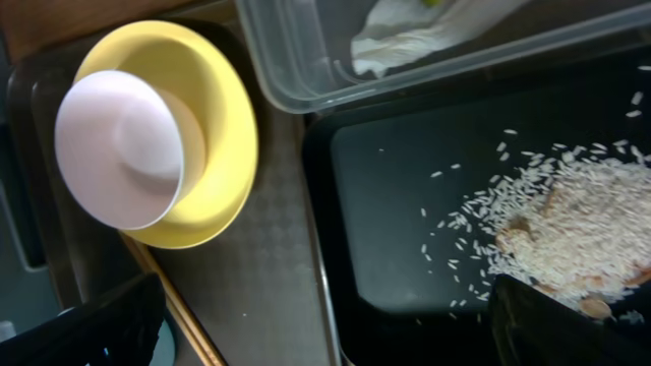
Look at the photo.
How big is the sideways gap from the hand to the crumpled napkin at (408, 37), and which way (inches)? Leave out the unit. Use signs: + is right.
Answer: +2.1
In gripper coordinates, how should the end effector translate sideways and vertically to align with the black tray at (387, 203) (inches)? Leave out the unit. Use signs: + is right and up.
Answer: [+1.9, -1.9]
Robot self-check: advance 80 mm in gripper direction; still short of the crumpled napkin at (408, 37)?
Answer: Yes
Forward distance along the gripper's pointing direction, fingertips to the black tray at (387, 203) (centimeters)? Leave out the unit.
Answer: 15.0
